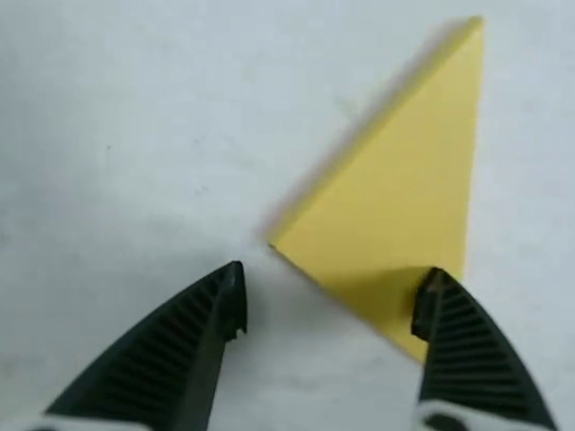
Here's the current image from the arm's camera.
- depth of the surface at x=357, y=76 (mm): 109
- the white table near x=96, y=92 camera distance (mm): 114
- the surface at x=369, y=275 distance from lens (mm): 125
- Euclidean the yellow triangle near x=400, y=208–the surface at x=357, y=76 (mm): 34
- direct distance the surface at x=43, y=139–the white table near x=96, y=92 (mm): 19
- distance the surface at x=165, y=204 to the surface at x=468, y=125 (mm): 77
